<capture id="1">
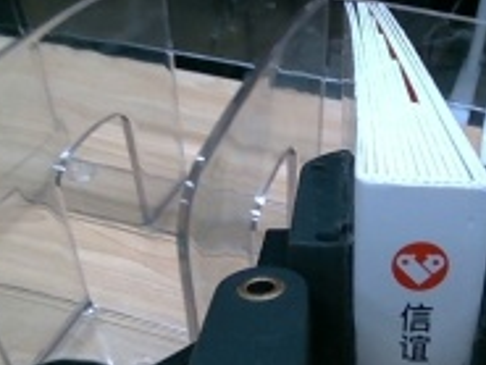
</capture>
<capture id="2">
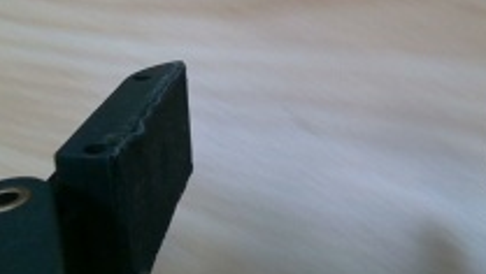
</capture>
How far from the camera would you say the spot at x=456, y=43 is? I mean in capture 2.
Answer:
That's 14.3 cm.
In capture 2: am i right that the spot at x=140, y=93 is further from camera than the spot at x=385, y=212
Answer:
no
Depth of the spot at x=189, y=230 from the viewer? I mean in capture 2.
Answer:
Close to 12.6 cm.
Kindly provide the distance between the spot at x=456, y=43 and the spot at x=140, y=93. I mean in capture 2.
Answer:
I'd say 10.0 cm.
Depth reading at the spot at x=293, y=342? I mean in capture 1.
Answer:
Close to 6.3 cm.
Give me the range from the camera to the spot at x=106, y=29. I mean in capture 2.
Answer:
Somewhere near 16.1 cm.
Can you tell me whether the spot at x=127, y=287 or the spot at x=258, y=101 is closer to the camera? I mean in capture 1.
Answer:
The spot at x=258, y=101 is nearer.
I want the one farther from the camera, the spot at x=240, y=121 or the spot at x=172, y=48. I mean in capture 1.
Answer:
The spot at x=172, y=48 sits farther back.
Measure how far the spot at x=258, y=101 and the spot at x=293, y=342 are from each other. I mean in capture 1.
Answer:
They're about 12.5 cm apart.
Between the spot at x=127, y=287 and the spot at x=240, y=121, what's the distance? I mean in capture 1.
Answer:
About 14.6 cm apart.
